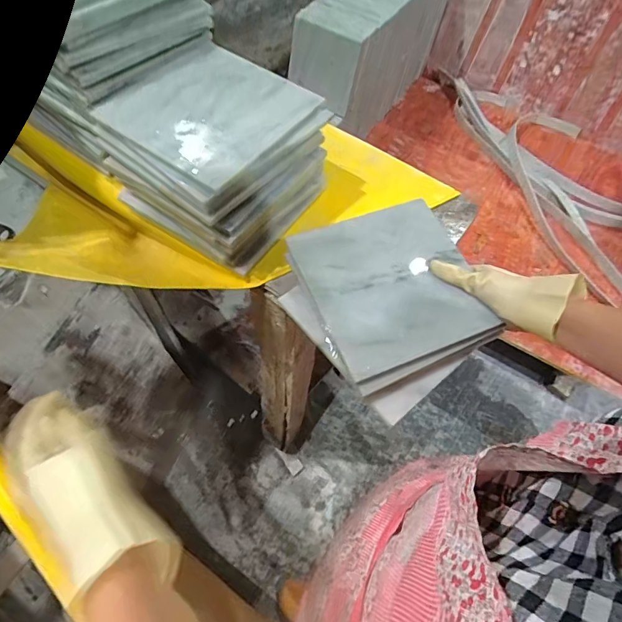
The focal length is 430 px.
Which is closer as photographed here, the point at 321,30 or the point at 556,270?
the point at 321,30

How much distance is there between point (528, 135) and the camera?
5.253ft

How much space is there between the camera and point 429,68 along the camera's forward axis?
5.313 feet

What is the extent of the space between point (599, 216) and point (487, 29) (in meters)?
0.703

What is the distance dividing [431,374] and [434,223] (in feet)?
0.671

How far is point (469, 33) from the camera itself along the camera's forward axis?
1448 mm

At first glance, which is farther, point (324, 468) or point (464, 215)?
point (324, 468)

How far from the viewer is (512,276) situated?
1.651 ft

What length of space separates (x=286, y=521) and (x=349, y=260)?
0.858 metres

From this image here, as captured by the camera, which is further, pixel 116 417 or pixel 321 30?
pixel 321 30

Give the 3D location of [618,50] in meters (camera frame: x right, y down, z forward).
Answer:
(1.042, -0.884, 1.473)

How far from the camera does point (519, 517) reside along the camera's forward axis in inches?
9.71

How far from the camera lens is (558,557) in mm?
205

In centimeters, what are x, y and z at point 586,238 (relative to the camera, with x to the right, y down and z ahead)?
(82.3, -21.6, 129.7)

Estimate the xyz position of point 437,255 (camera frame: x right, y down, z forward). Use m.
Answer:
(0.159, -0.069, 0.546)

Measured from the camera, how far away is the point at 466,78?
1551 millimetres

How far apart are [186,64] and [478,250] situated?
3.258 ft

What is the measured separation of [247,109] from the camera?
0.518 metres

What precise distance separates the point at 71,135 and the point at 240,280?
0.333m

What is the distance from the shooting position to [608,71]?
1.553 meters

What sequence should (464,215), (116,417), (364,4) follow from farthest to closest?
(364,4)
(116,417)
(464,215)

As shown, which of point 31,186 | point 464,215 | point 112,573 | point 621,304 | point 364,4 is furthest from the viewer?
point 621,304

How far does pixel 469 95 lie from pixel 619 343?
1425 mm
